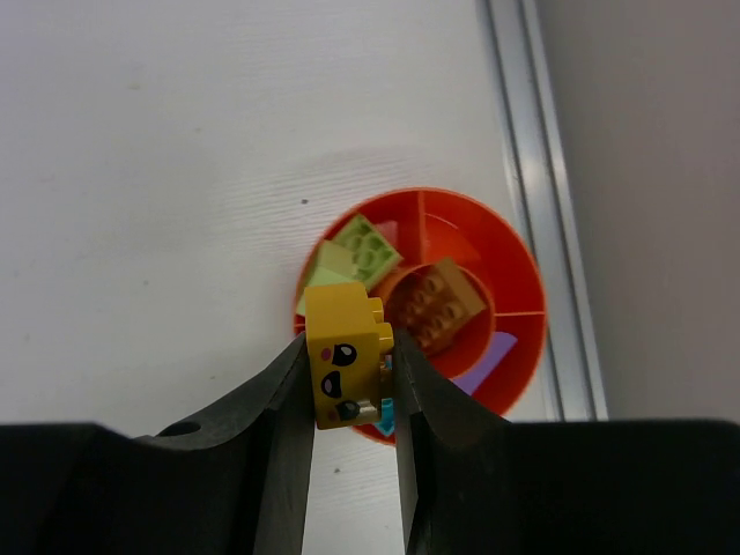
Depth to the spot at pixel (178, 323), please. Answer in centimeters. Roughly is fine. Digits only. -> 33
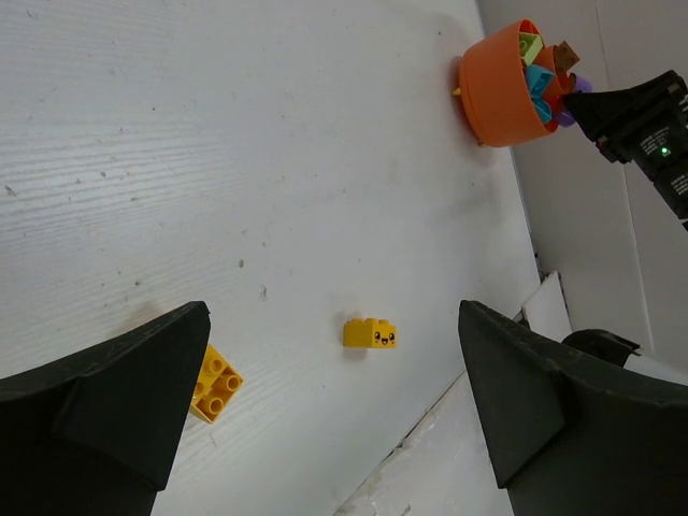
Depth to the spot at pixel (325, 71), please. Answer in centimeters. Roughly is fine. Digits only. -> 38
